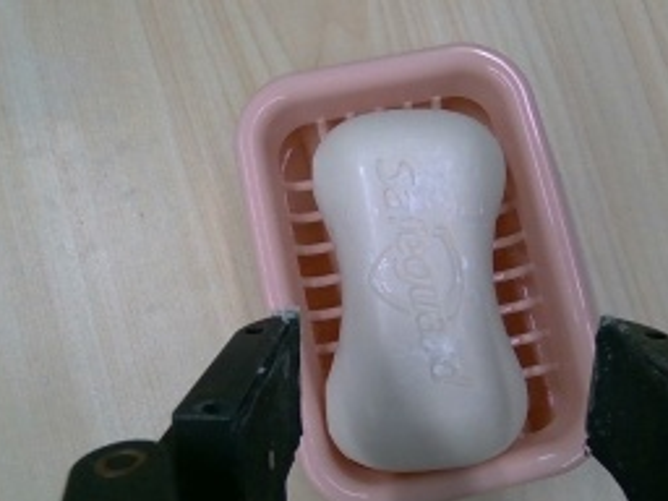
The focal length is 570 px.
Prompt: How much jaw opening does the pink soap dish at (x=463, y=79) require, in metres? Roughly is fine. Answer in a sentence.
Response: In reality, the pink soap dish at (x=463, y=79) is 0.08 m wide.

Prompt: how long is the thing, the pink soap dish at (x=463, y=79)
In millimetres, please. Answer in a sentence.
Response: Physically, the pink soap dish at (x=463, y=79) is about 119 mm in length.

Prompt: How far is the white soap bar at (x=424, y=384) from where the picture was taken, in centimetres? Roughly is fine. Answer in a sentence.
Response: The camera is separated from the white soap bar at (x=424, y=384) by 13 cm.

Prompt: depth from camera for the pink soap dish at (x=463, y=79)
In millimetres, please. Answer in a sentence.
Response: The camera sees the pink soap dish at (x=463, y=79) at a depth of 160 mm.

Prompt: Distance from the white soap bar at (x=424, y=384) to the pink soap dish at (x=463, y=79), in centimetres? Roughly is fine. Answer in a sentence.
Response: The white soap bar at (x=424, y=384) lies at a distance from the pink soap dish at (x=463, y=79) of about 9 cm.

